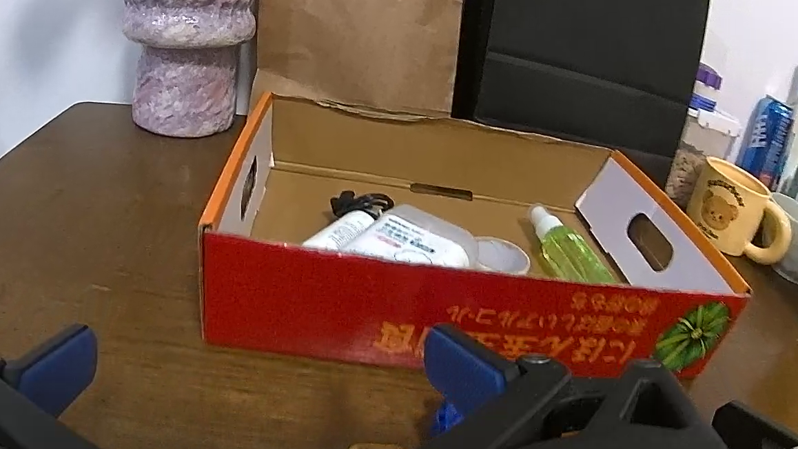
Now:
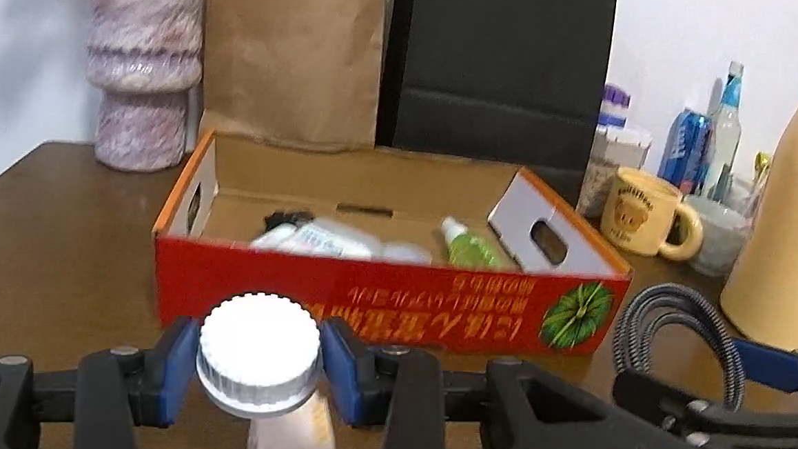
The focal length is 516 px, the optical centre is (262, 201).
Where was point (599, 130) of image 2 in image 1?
[691, 113]
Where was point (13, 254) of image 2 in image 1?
[30, 239]
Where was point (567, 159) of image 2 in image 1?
[658, 143]
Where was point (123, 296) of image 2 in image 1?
[159, 297]
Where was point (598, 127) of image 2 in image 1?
[690, 110]
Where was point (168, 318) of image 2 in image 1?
[216, 334]
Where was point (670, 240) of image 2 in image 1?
[755, 240]
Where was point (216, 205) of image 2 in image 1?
[272, 181]
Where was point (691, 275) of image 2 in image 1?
[774, 280]
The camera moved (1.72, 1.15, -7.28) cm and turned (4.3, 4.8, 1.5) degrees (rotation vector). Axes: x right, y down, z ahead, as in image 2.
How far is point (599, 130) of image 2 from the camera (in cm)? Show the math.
Match in image 1: (691, 113)
Lens distortion: too large to triangulate
Depth by eye ≈ 52.4 cm
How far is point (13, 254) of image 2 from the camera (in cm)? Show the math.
Match in image 1: (30, 239)
Lens distortion: too large to triangulate
Depth by eye ≈ 38.7 cm
